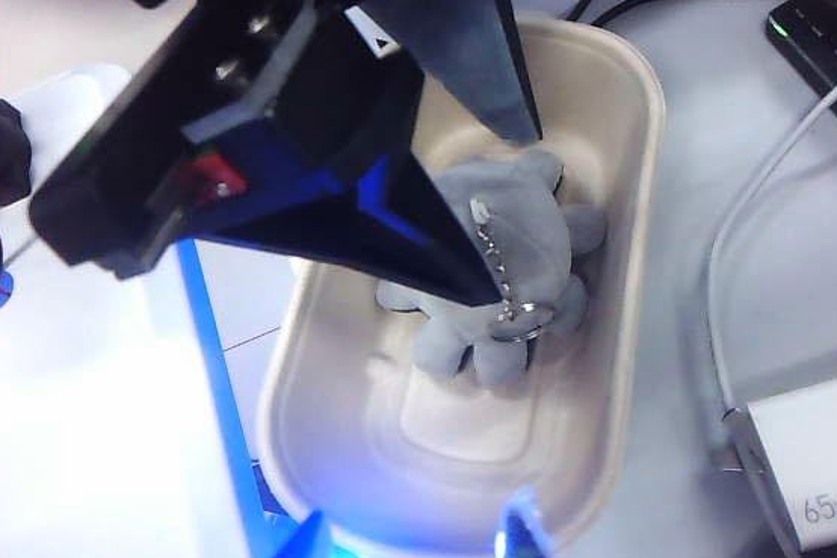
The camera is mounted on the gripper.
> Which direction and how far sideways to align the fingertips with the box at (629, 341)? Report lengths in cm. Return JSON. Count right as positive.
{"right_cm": 5.1}
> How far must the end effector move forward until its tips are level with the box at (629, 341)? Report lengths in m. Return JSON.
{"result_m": 0.098}
